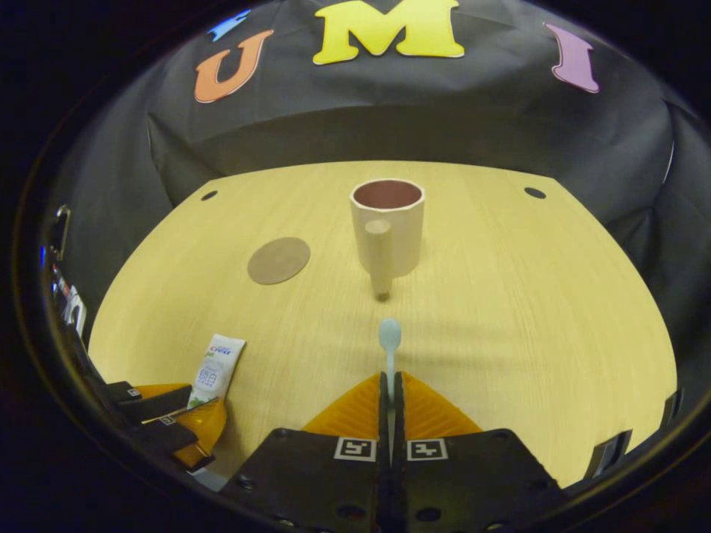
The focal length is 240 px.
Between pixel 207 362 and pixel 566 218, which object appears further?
pixel 566 218

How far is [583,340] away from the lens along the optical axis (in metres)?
0.158

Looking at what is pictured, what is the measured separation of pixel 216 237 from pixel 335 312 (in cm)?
30.2

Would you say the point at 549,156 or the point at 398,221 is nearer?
the point at 398,221

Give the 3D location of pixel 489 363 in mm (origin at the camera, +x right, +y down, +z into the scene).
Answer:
(119, 101, 175)

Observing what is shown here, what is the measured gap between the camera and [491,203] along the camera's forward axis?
14.42 inches

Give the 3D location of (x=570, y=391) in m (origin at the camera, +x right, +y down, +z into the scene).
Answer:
(0.201, 0.140, 0.125)

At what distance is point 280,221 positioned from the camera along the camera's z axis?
0.385 m

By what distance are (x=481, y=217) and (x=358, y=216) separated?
0.233m

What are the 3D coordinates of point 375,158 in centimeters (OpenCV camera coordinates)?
(4.1, -31.5, 54.9)

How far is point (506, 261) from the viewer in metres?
0.262

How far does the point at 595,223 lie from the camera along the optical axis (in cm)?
29.7

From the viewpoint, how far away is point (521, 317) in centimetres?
20.1

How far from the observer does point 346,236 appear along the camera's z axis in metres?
0.333

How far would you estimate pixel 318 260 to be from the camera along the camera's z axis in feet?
0.994

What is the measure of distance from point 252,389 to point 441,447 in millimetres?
196

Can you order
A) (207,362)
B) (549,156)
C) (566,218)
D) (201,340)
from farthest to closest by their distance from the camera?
(549,156) → (566,218) → (201,340) → (207,362)

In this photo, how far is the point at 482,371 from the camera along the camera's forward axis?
17.1 centimetres

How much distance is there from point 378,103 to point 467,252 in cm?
43.6

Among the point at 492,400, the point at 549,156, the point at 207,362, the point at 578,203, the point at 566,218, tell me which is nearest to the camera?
the point at 492,400

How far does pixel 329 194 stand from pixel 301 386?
37.3cm

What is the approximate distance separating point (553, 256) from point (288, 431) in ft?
1.228

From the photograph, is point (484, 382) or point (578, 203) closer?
point (484, 382)
